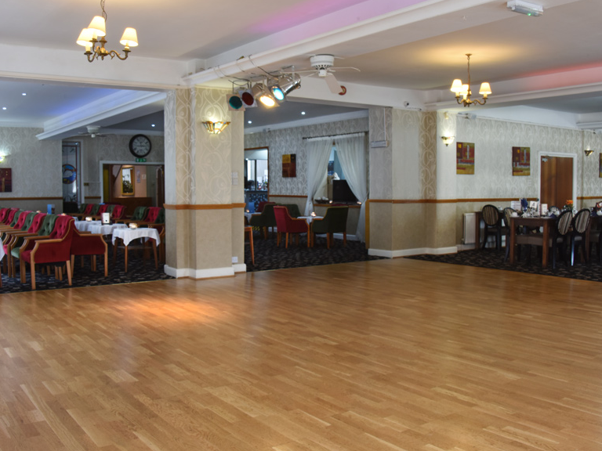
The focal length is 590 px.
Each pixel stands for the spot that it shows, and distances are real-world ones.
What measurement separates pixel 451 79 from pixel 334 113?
13.4 feet

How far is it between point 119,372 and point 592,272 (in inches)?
290

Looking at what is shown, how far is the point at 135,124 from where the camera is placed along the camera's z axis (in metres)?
15.3

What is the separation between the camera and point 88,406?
352 cm

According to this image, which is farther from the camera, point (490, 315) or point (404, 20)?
point (490, 315)

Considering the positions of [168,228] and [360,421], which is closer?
[360,421]

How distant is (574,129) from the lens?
1441cm

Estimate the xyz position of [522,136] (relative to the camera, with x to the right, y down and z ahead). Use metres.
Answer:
(4.87, -1.96, 12.98)

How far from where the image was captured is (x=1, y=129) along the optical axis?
15214mm

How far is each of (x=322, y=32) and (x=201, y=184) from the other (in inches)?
126

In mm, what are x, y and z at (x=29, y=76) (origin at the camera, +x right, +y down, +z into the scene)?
(-3428, -1885, 7286)

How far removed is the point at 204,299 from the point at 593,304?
4378 mm

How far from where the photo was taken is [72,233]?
7.81m

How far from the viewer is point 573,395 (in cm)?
375

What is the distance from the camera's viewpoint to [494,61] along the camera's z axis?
8.02 meters

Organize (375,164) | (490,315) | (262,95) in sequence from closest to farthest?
(490,315) → (262,95) → (375,164)

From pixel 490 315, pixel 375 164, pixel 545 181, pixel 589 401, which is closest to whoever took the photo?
pixel 589 401

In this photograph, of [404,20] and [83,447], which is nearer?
[83,447]

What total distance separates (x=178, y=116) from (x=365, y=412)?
234 inches

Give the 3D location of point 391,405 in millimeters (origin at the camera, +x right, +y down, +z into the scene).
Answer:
(541, 1082, 3549)

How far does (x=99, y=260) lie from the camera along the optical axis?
406 inches

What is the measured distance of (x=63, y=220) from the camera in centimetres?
807

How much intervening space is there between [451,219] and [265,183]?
23.1 ft
